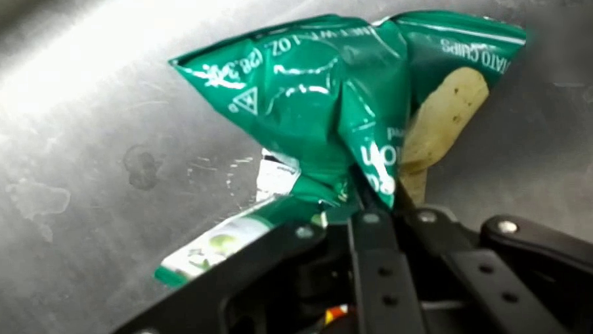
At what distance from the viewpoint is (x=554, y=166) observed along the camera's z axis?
0.204 metres

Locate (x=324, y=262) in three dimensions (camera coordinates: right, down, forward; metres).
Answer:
(0.007, 0.023, 0.117)

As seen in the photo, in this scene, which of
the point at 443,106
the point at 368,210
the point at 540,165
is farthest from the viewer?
the point at 540,165

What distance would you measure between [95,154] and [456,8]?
0.602 feet

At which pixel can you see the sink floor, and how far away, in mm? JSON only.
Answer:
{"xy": [83, 228], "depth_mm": 259}

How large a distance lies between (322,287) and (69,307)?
0.212 metres

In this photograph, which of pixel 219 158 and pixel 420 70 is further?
pixel 219 158

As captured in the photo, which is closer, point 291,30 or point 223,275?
point 223,275

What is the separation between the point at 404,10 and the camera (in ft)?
0.635

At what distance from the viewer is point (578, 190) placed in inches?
8.09

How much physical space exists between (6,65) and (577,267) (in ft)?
0.817

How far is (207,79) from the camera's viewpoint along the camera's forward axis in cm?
14.5

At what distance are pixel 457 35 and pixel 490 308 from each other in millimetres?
95

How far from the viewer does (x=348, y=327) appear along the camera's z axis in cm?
8.9

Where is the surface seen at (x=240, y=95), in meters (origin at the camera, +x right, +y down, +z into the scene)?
(-0.017, -0.022, 0.144)

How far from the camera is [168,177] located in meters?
0.241

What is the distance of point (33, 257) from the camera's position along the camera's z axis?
0.267m

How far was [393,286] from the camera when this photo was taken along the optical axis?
0.299ft
